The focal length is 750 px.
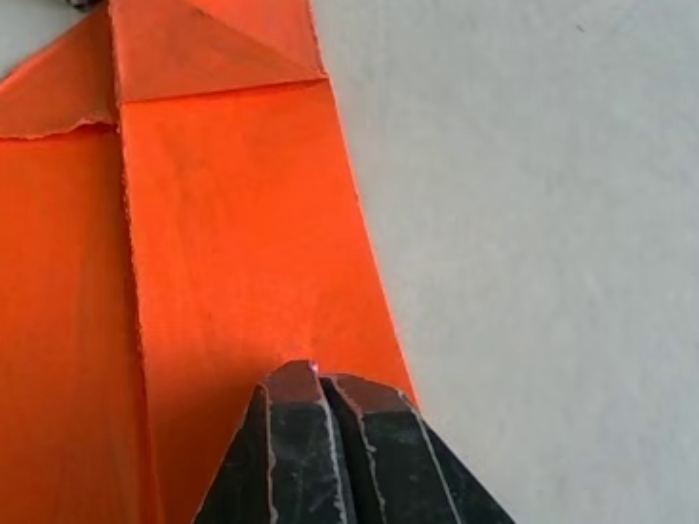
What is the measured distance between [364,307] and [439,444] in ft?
0.14

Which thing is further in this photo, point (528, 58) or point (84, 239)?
point (528, 58)

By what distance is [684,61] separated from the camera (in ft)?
0.49

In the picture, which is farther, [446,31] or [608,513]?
[446,31]

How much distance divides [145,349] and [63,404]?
1.4 centimetres

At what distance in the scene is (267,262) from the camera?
11.6cm

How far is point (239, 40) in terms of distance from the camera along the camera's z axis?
0.14 m

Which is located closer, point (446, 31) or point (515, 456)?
point (515, 456)

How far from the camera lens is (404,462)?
0.232ft

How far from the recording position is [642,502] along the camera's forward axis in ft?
0.34

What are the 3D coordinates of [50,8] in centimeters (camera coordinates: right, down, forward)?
(-6.1, -5.2, 14.9)

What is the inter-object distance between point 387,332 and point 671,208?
0.06 m

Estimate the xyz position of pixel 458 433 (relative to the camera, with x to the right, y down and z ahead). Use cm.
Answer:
(1.5, 2.5, 10.8)

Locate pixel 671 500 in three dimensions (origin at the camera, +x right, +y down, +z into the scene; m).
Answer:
(0.044, 0.033, 0.106)

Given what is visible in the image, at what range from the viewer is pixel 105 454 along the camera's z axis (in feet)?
0.32

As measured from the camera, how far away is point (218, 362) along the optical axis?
10.3cm

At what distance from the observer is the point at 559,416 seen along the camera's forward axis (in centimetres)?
11.1

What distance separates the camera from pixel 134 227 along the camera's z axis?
11.7 cm

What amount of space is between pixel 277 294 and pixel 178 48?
52mm
